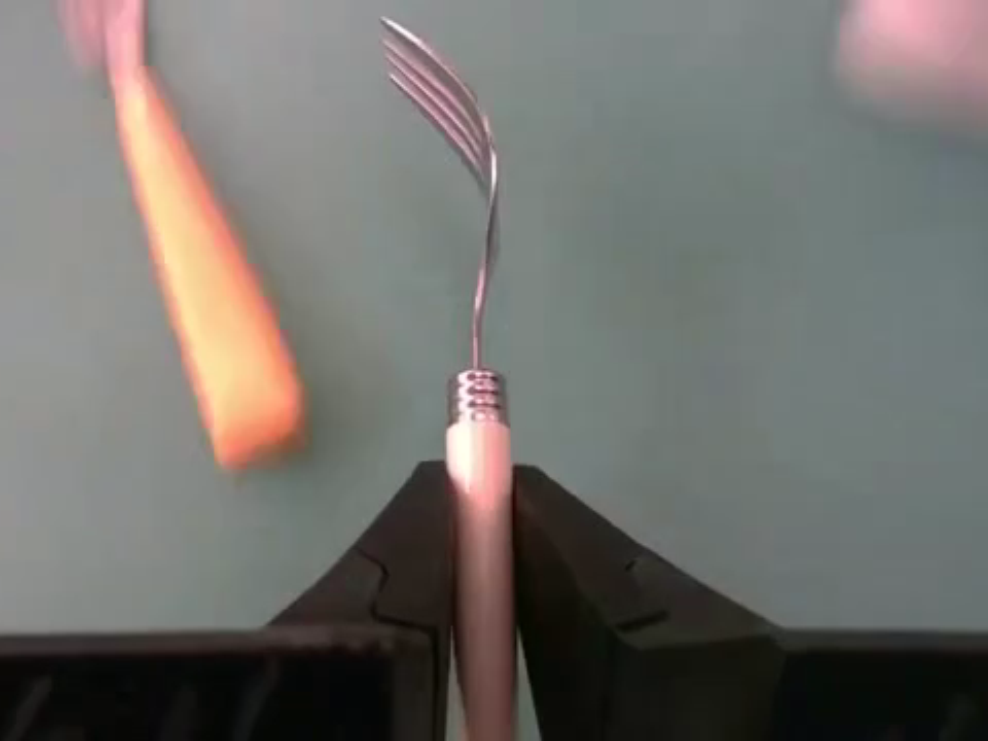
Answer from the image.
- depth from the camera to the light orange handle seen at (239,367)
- ~13.0 centimetres
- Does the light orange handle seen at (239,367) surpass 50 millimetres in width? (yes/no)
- No
